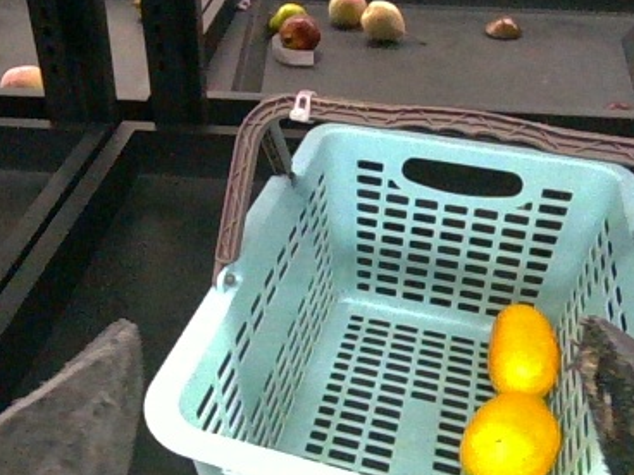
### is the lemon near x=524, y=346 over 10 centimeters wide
Nope.

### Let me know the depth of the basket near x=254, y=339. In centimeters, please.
I'd estimate 49 centimeters.

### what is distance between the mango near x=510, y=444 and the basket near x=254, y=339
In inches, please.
Just about 8 inches.

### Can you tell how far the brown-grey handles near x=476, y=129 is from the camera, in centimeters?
Roughly 40 centimeters.

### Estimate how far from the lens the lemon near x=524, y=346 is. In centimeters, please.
58 centimeters.

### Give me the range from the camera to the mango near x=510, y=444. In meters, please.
It's 0.51 meters away.

